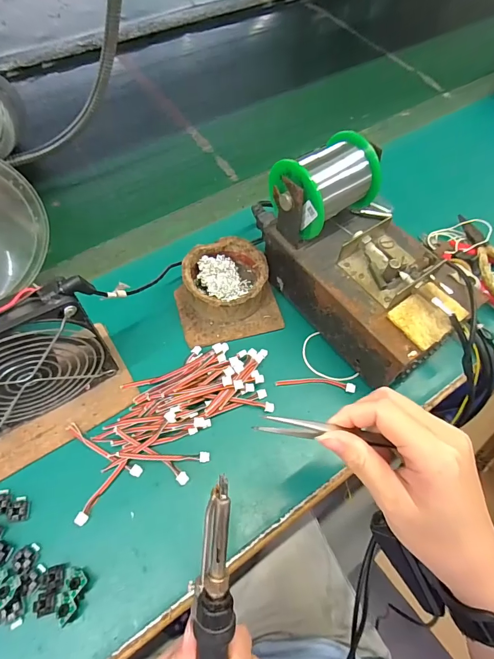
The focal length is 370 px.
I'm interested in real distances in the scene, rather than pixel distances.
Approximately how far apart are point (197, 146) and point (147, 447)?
0.427m

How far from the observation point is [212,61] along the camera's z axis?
0.643 metres

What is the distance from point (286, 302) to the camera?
40.2 cm

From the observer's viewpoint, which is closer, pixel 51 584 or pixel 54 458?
pixel 51 584

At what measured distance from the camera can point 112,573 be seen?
0.279m

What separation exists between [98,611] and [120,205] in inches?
16.35

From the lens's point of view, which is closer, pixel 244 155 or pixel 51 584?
pixel 51 584

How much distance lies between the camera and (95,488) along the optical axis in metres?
0.305

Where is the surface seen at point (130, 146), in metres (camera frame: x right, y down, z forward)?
(-0.167, -0.263, 0.538)

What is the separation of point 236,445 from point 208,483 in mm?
38

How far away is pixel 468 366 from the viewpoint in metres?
0.326

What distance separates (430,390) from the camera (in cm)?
36.6

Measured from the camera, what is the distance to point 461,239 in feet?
1.467

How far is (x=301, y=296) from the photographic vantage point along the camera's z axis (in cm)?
37.4

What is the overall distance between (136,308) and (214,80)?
0.452m

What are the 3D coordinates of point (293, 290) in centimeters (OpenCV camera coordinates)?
(4.8, -3.9, 38.3)

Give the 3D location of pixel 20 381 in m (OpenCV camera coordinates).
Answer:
(-0.170, 0.039, 0.280)

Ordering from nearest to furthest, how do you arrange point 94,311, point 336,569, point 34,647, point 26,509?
point 34,647, point 26,509, point 94,311, point 336,569

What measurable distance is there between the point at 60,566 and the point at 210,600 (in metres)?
0.143

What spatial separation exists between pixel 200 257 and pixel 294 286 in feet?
0.336

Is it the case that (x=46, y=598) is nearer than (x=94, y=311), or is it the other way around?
(x=46, y=598)

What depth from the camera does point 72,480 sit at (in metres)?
0.307

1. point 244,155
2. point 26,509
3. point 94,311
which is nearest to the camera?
point 26,509
